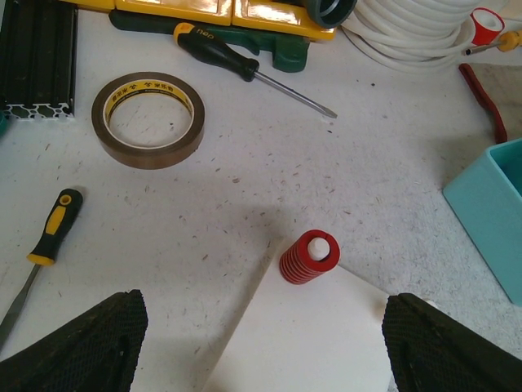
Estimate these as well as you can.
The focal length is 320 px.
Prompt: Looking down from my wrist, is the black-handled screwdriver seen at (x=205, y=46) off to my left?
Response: Yes

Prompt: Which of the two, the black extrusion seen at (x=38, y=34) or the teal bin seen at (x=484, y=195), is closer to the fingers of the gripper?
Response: The teal bin

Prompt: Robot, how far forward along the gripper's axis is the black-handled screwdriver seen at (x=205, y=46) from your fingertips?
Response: About 29.7 cm

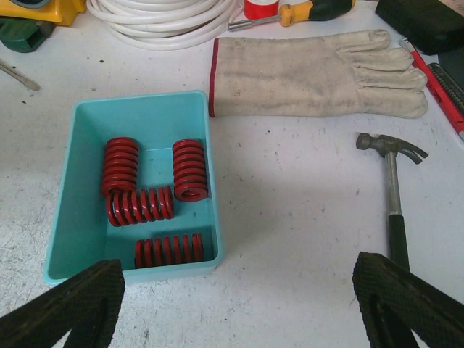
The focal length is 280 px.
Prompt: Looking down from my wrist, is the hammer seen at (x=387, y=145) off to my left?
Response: No

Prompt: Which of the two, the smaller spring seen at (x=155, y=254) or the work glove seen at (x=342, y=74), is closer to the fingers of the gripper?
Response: The smaller spring

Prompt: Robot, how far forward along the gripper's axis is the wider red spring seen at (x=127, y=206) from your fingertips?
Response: About 11.8 cm

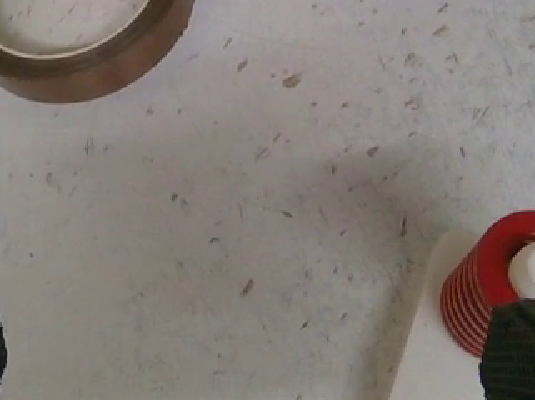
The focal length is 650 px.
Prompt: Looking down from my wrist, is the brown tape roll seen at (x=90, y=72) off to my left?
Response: Yes

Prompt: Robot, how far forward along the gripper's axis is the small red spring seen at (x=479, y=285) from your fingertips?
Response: About 4.6 cm

